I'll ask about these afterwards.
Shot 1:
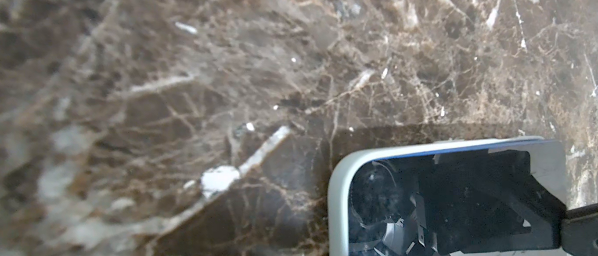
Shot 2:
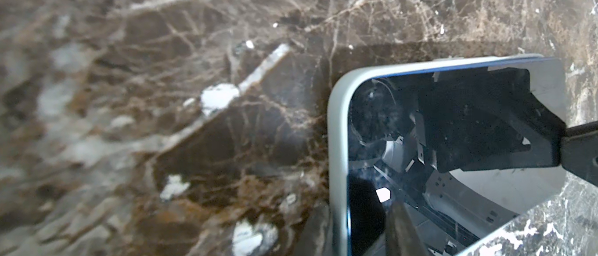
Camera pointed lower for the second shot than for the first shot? yes
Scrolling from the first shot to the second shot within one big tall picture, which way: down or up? down
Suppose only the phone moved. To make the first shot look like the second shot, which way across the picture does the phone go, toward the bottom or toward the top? toward the top
